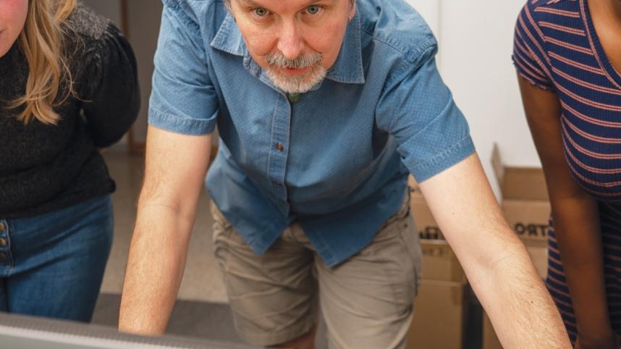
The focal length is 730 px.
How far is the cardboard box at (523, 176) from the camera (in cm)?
247.1
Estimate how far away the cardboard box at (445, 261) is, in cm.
220.1
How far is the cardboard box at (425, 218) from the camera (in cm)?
227.0
